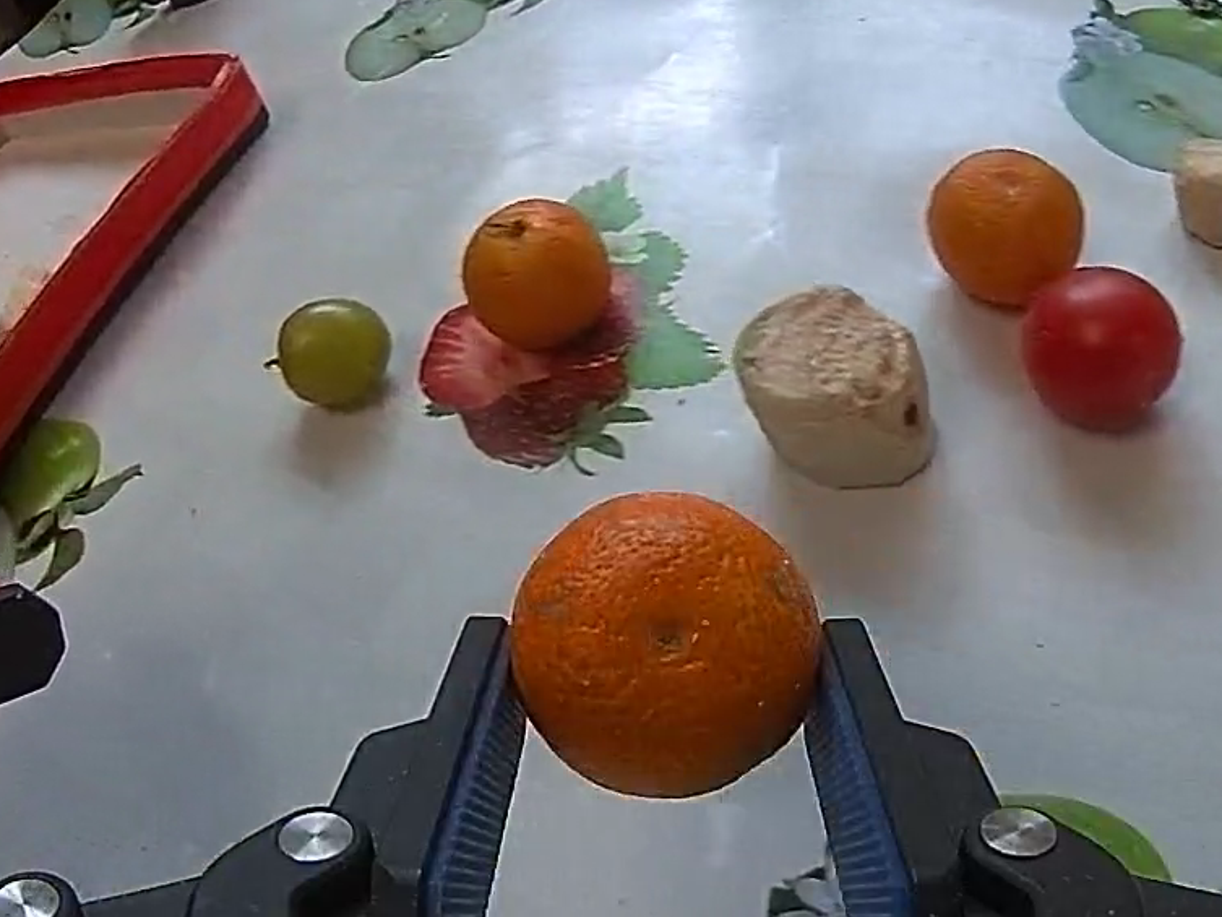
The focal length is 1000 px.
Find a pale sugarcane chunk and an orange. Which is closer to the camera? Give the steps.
Pale sugarcane chunk: at (834, 380), depth: about 18.1 cm
Orange: at (662, 637), depth: about 10.1 cm
Depths: 10.1 < 18.1
Answer: orange
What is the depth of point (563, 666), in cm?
10.2
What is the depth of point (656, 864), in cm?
15.6
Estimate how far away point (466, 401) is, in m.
0.233
